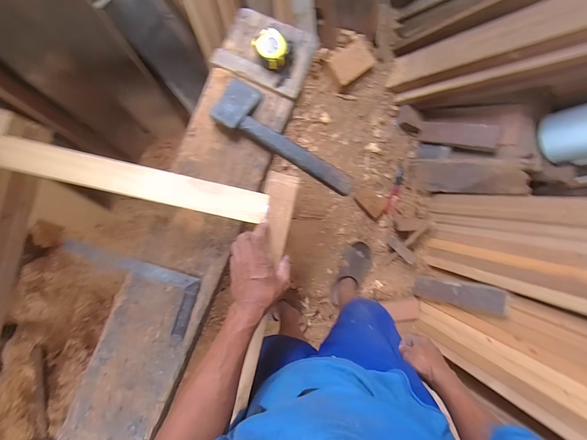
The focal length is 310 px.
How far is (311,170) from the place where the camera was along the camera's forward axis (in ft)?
2.073

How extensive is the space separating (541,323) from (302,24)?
3.809 ft

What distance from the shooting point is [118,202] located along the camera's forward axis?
1.028m

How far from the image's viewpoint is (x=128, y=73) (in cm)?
85.5

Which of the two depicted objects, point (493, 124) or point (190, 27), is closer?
point (190, 27)

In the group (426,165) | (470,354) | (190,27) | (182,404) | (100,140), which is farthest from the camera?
(426,165)

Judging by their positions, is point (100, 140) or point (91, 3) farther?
point (100, 140)

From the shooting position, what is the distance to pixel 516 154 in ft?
3.193

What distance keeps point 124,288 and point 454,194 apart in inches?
42.41

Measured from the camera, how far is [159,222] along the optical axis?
0.647 metres

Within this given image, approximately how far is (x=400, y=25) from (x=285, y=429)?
4.463 feet

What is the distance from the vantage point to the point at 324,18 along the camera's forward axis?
3.441ft

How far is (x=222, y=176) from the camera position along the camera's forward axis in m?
0.653

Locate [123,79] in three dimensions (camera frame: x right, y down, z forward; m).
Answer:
(-0.477, -0.393, 0.859)

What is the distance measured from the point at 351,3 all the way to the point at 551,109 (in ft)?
2.632

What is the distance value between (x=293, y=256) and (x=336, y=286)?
0.682 feet

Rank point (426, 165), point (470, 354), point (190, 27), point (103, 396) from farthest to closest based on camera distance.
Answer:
point (426, 165) → point (470, 354) → point (190, 27) → point (103, 396)

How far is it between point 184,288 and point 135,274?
101 mm

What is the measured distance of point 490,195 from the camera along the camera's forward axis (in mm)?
1015

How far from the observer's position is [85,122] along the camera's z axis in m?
0.843

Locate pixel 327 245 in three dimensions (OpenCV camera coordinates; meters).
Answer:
(0.141, 0.106, 1.258)

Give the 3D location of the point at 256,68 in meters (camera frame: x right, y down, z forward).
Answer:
(-0.078, -0.317, 0.640)

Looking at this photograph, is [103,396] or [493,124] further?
[493,124]
